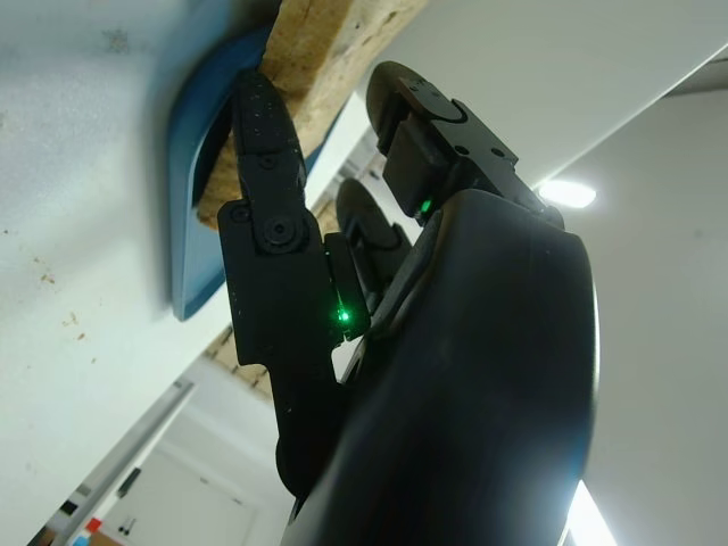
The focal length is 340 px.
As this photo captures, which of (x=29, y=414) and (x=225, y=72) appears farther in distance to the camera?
(x=29, y=414)

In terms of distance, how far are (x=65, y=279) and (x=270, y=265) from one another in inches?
3.72

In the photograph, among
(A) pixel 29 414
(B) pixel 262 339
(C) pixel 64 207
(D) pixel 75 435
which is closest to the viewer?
(B) pixel 262 339

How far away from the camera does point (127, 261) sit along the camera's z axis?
0.151 meters

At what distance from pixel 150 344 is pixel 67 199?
0.758ft

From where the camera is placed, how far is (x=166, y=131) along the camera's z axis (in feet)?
0.366

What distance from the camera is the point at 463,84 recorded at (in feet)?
0.754

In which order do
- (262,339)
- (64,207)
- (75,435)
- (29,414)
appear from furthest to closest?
(75,435) > (29,414) > (64,207) > (262,339)

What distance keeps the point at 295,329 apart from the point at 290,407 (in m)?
0.015

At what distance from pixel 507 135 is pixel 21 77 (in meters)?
0.255

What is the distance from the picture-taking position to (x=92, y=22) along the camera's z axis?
0.066 metres

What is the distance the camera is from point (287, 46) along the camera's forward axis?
3.85 inches

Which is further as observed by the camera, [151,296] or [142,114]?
[151,296]

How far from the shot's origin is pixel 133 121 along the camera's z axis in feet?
0.313

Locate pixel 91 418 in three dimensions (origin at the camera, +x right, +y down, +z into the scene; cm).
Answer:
(-21.8, 12.4, 28.2)

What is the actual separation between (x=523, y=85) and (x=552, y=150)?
49 millimetres

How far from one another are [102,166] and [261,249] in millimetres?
62

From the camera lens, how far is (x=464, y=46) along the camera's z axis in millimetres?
216

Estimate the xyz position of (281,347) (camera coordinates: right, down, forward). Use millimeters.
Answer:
(-15, 16, 70)

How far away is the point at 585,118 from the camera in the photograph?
219mm

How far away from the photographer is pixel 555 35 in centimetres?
19.7

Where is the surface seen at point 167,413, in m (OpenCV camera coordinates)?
(-0.813, 0.630, 1.490)

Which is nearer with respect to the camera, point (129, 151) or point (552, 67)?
point (129, 151)
